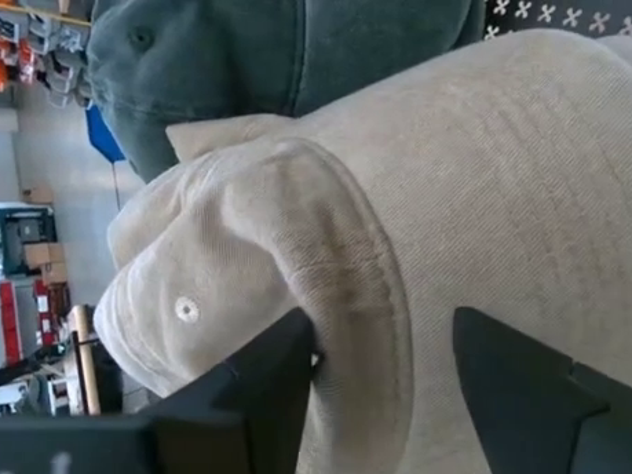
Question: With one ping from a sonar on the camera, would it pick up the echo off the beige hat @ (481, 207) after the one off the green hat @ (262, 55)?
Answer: no

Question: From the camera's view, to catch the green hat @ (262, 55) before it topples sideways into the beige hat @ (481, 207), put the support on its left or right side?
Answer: right

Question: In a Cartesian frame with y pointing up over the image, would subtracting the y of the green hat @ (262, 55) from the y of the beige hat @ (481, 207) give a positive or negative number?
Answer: negative

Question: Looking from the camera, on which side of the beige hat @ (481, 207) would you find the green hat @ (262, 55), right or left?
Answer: left

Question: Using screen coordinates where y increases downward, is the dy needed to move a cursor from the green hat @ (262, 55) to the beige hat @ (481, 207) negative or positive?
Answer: positive

